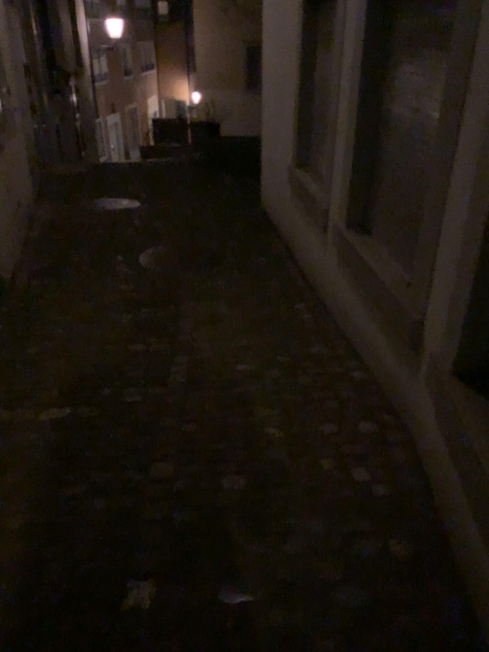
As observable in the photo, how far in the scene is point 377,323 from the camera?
8.38 ft

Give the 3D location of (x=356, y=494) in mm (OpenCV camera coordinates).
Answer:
(392, 607, 1855)

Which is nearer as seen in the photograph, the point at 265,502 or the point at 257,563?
the point at 257,563

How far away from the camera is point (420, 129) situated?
7.07 feet

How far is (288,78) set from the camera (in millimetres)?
4152

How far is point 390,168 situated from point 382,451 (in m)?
1.30

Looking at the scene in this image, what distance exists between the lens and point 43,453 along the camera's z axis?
2.09m

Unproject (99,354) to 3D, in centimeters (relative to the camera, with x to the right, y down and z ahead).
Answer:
(-77, 19, 285)

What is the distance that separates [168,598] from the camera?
4.93 ft

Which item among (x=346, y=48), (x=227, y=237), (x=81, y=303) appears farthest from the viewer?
(x=227, y=237)

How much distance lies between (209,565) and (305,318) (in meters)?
1.89

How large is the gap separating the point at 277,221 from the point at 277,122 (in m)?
0.86

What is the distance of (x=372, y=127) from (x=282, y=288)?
4.39ft

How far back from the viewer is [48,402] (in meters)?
2.42

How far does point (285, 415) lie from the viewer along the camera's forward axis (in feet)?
7.60

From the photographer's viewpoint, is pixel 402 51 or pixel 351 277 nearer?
pixel 402 51

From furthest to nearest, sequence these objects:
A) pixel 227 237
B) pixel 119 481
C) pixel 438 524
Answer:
pixel 227 237
pixel 119 481
pixel 438 524

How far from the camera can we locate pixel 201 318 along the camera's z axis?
3283 mm

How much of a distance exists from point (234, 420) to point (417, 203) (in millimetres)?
1179

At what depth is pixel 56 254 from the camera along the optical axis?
449 centimetres

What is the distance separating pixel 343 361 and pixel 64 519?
154 centimetres

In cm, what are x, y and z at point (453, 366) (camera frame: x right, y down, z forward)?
(66, 15, 168)

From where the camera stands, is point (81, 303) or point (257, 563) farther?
point (81, 303)
